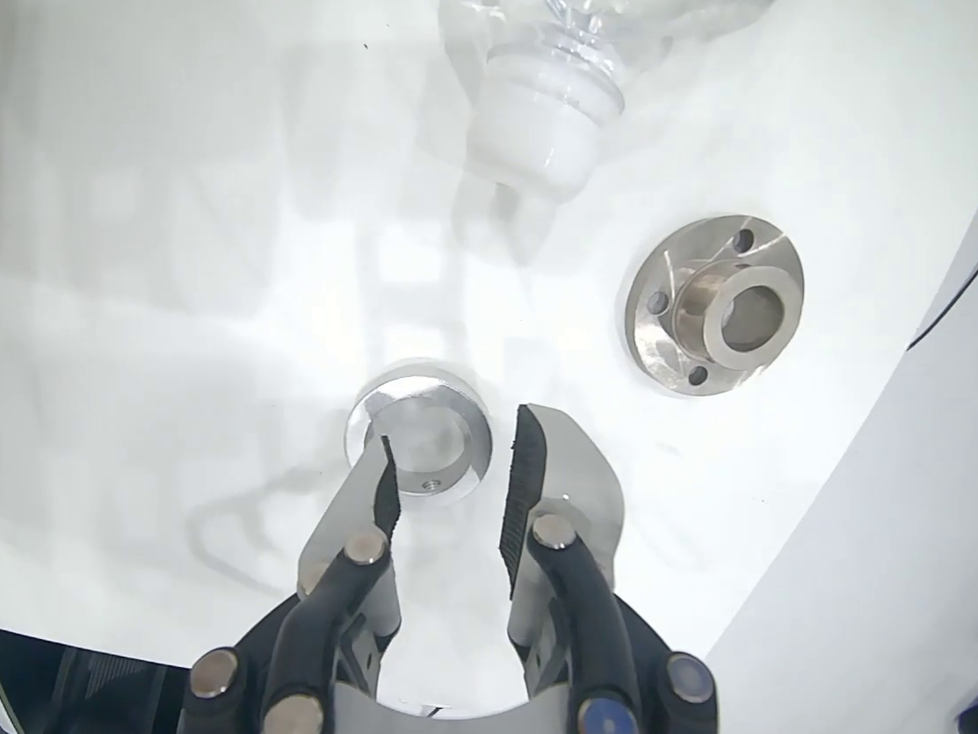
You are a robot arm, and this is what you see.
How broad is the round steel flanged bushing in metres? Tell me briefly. It's about 0.051 metres across.
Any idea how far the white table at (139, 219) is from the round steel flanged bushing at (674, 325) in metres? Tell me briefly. Somewhere around 0.173 metres.
